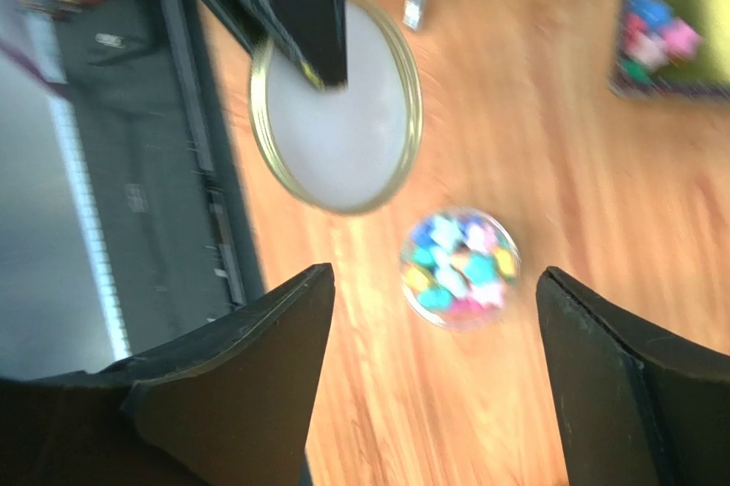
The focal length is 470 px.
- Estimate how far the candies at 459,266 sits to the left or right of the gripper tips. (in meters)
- right by 0.018m
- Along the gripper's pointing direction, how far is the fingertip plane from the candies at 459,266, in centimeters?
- 10.6cm
